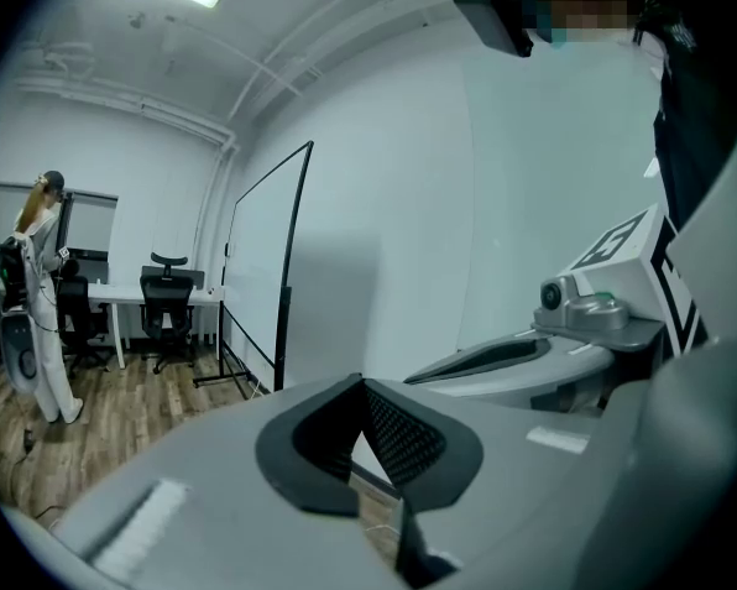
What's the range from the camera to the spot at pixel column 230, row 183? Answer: 201.9 cm
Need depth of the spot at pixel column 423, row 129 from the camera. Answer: 76.4 cm
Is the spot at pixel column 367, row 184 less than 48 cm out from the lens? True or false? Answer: false
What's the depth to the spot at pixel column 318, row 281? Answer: 114.6 cm
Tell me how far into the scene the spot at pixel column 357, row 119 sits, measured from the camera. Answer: 99.4 cm
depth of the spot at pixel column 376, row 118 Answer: 91.5 cm
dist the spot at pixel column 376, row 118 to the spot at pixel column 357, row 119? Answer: 17.0 cm
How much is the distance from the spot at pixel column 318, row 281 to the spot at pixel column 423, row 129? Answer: 106.4 cm
